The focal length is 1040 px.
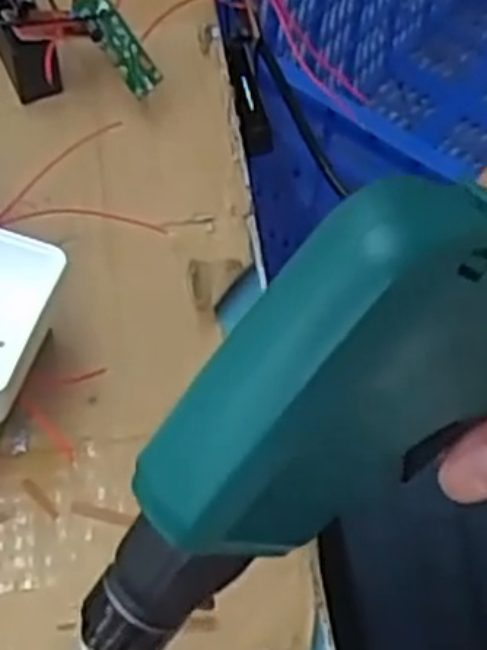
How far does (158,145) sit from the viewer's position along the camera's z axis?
389mm

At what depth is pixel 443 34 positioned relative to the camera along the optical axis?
1460 mm

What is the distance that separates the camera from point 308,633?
0.305 meters

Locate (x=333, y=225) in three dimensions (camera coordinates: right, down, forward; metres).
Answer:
(0.018, -0.020, 0.203)

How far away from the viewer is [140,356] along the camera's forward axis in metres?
0.347

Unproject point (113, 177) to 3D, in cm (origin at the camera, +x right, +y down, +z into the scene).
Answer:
(-4.8, -5.5, 37.7)

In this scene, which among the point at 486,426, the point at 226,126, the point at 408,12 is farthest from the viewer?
the point at 408,12

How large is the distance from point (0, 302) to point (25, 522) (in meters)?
0.068

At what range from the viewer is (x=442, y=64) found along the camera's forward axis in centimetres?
143.9

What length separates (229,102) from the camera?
0.403 m

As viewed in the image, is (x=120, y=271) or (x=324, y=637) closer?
(x=324, y=637)

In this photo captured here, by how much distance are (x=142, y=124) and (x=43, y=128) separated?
38mm

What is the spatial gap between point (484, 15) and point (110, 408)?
128.3 cm

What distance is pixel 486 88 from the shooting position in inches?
56.11

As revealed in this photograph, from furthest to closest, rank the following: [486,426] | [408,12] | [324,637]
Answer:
[408,12], [324,637], [486,426]

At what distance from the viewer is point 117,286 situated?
1.166ft

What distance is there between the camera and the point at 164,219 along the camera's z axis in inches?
14.72

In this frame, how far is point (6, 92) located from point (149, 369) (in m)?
0.136

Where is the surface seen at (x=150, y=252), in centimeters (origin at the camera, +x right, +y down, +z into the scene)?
(-3.2, -2.5, 35.6)

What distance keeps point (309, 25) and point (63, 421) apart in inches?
35.80

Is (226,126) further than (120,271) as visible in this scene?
Yes

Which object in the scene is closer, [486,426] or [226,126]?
[486,426]

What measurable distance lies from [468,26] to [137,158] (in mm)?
1197
